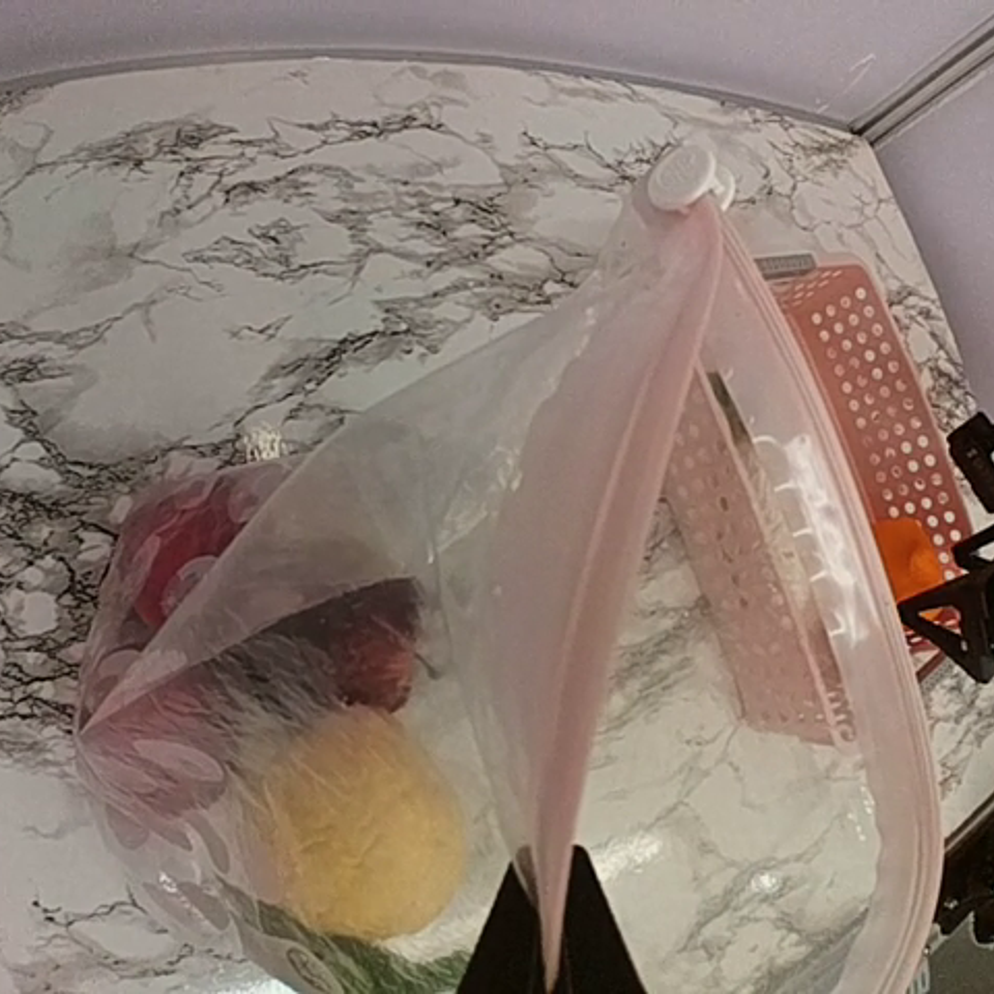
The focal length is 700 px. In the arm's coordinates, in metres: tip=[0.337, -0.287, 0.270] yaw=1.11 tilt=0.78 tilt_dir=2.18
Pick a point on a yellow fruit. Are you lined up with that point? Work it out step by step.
Yellow fruit: at (355, 812)
Spot straight below the gripper: (387, 774)
Error right in the picture: about -0.011 m
Error up in the picture: about -0.012 m
Picture right, in the arm's axes = (cos(yaw), sin(yaw)) = (cos(1.11), sin(1.11)) = (0.445, 0.896)
Picture up, in the arm's axes = (-sin(yaw), cos(yaw)) = (-0.896, 0.445)
Move = error right * picture right + error up * picture up = -0.011 * (0.445, 0.896) + (-0.012) * (-0.896, 0.445) = (0.006, -0.015) m
Target = tip + move = (0.337, -0.287) + (0.006, -0.015) = (0.343, -0.302) m
Length of the move = sqrt(0.006^2 + (-0.015)^2) = 0.016 m
Lined up (within 0.02 m)? 0.016 < 0.02, so yes
